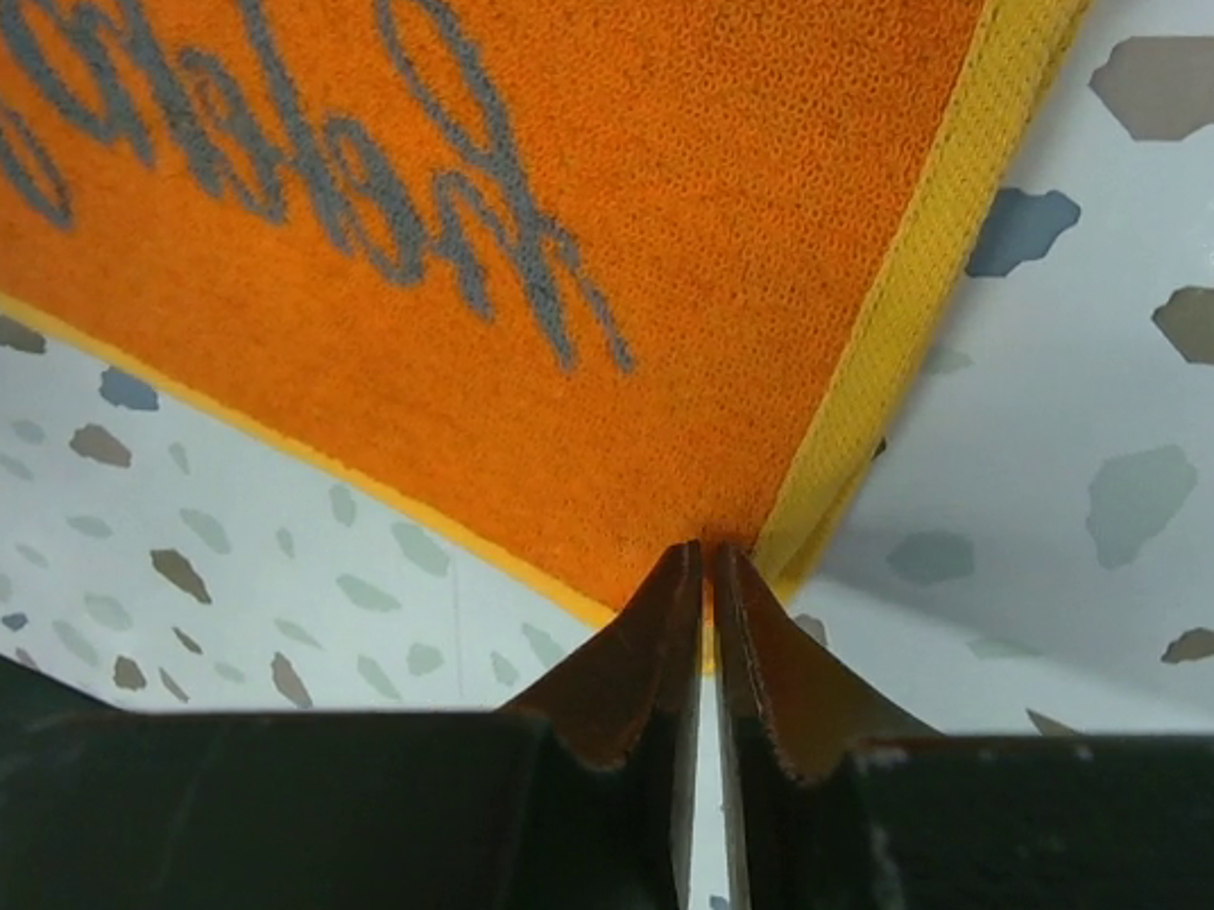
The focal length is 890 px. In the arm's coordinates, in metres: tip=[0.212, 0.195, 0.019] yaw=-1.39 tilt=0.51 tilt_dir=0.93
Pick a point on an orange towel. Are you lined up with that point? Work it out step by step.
Orange towel: pixel (562, 218)
Where the gripper would land: (707, 562)
Offset right in the picture: about -0.022 m
Offset up in the picture: about 0.056 m
Picture right, in the arm's axes = (cos(yaw), sin(yaw)) = (cos(-1.39), sin(-1.39)) = (0.180, -0.984)
Picture up, in the arm's axes = (-sin(yaw), cos(yaw)) = (0.984, 0.180)
Move = offset right * picture right + offset up * picture up = -0.022 * (0.180, -0.984) + 0.056 * (0.984, 0.180) = (0.051, 0.032) m
Target = tip + move = (0.212, 0.195) + (0.051, 0.032) = (0.263, 0.227) m
Distance to move = sqrt(0.051^2 + 0.032^2) = 0.060 m
Lined up (within 0.02 m)? 0.060 >= 0.02, so no
